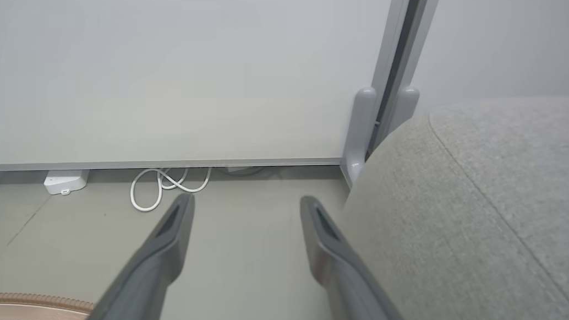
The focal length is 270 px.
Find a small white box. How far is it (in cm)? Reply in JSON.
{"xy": [64, 181], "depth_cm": 67.7}
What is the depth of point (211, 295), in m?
0.470
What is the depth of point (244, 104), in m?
0.538
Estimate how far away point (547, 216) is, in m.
0.130
